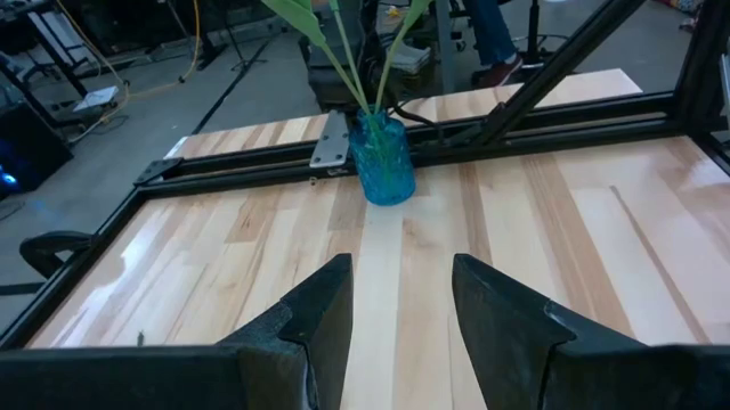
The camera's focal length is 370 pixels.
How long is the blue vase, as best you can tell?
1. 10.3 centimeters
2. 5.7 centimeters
1
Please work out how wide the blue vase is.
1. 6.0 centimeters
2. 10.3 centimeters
1
